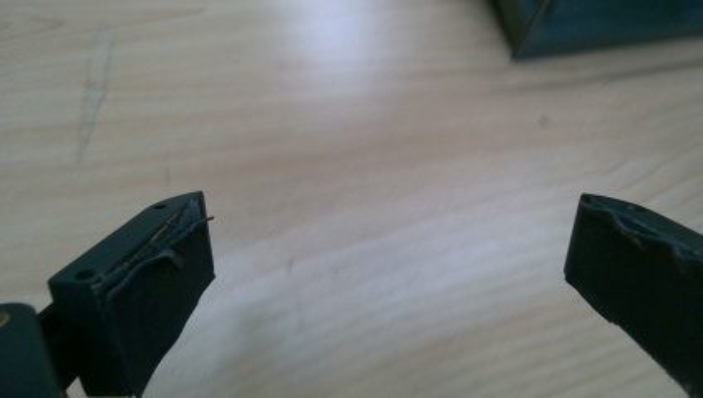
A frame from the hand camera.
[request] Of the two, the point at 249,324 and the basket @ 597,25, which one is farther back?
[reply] The basket @ 597,25, I'd say.
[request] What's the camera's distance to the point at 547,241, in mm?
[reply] Approximately 159mm.
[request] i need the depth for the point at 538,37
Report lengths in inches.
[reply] The depth is 8.0in.
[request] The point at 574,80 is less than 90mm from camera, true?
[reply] no
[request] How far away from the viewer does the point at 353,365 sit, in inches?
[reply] About 5.1in from the camera.
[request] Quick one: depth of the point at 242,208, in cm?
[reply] Roughly 15.7cm from the viewpoint.
